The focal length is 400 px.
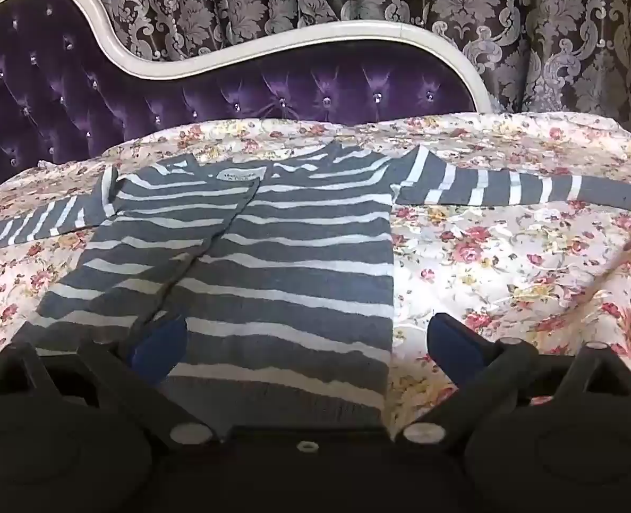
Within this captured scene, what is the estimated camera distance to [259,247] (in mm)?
355

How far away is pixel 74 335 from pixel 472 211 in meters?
0.39

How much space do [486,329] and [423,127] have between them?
48.0cm

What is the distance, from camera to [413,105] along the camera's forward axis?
69.1 centimetres

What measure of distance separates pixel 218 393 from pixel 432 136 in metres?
0.53

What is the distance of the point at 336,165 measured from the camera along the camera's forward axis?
19.97 inches

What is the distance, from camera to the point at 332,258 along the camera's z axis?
13.24 inches

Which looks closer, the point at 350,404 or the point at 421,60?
the point at 350,404

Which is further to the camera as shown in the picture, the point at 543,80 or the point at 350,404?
the point at 543,80

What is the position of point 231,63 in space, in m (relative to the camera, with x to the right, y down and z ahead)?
(-0.169, -0.387, 0.722)

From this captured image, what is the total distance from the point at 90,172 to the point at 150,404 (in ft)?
2.39

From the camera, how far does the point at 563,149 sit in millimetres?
520

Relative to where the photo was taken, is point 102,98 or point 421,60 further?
point 102,98

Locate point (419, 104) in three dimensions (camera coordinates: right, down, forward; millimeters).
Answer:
(197, -281, 688)

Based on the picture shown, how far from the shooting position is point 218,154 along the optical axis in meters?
0.62

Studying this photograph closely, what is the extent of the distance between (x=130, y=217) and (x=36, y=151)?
62.1 cm

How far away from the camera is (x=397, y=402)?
0.24m

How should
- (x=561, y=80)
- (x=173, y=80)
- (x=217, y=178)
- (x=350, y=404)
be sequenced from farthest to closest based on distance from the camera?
(x=173, y=80)
(x=561, y=80)
(x=217, y=178)
(x=350, y=404)

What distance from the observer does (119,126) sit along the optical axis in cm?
78.9

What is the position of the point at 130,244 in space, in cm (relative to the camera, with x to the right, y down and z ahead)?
(-18.8, -1.0, 37.4)

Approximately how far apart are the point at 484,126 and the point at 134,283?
596 millimetres

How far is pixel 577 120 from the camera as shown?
21.79 inches

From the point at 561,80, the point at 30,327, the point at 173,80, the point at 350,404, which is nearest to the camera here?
the point at 350,404
